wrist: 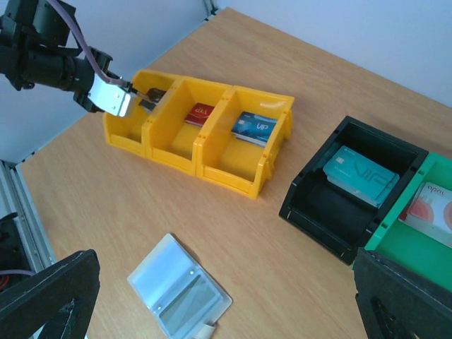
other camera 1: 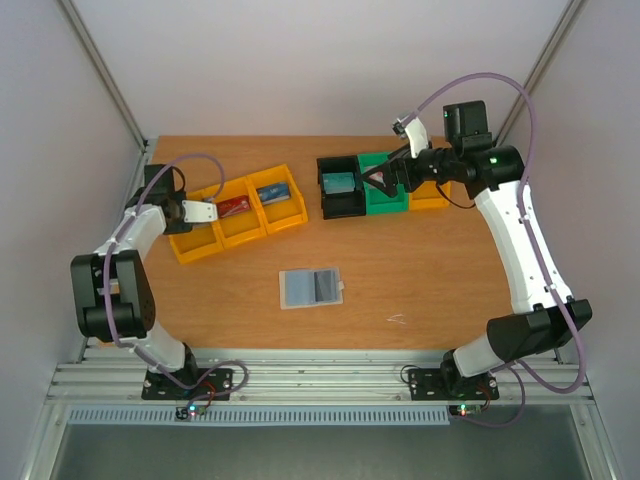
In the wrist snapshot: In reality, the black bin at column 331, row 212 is 12 cm wide.
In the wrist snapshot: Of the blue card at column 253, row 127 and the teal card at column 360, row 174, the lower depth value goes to the teal card.
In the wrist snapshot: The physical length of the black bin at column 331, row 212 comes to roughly 18 cm.
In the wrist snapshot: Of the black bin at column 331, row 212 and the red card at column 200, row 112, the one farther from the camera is the red card.
